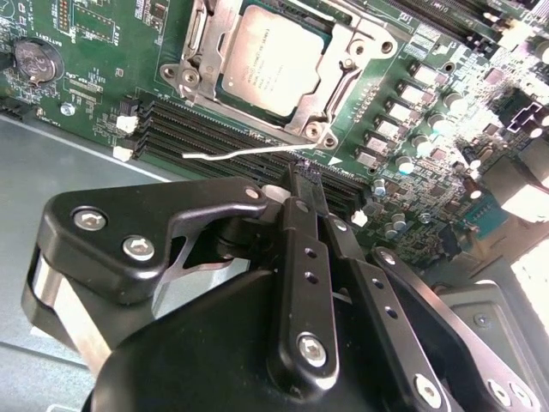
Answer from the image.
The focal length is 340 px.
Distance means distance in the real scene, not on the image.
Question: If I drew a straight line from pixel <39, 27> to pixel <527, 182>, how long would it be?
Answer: 25.7 centimetres

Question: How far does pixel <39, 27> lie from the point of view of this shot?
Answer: 17.0 centimetres

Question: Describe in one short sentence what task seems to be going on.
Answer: A robotic gripper seems to be working on a computer motherboard, near its processor socket.

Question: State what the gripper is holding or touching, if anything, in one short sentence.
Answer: The gripper's fingers are near the circuit board, but whether they are touching or holding anything can't be seen clearly.

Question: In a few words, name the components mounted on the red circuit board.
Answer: The circuit board is green, not red; it holds a processor, memory slots and capacitors.

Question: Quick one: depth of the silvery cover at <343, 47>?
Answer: 15.4 centimetres

